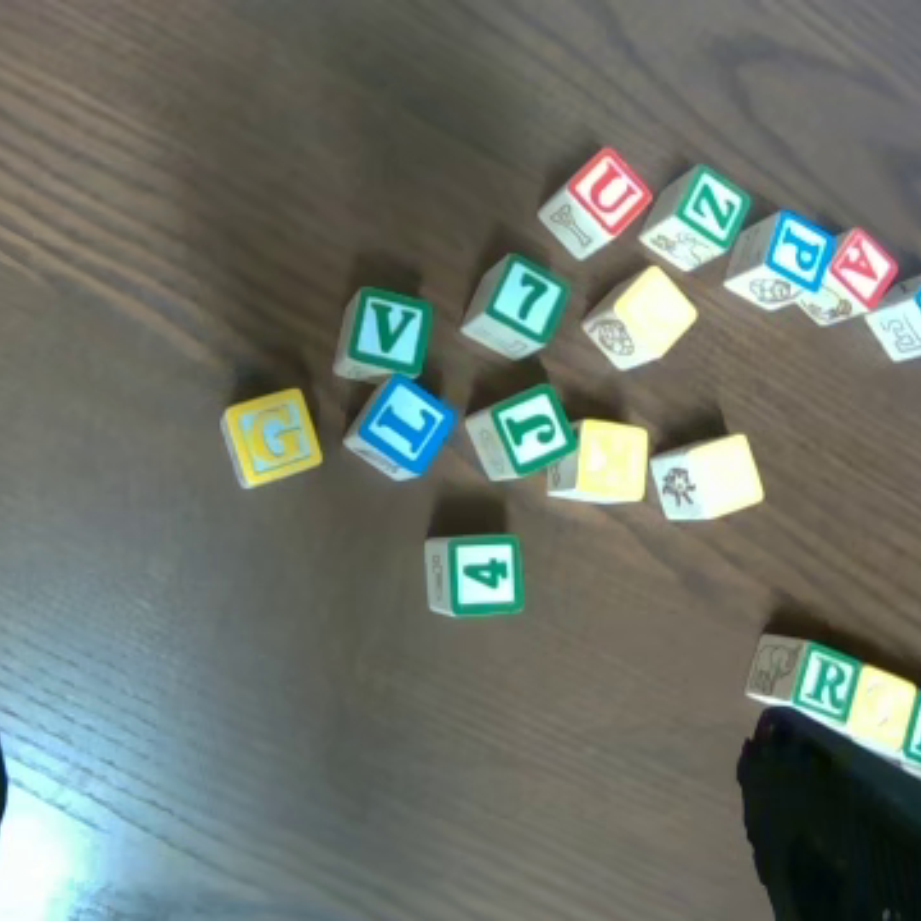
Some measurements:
Operator: In standard pixel coordinates, does the yellow cube @ (643,318) have a smaller x-coordinate than the blue-lettered cube @ (402,425)?
(A) yes (B) no
Robot: B
Operator: With 12 o'clock as straight ahead, which is closer to the direction of the yellow cube @ (643,318) for a viewer in front of the camera looking back at it: 9 o'clock or 3 o'clock?
(A) 9 o'clock (B) 3 o'clock
Robot: A
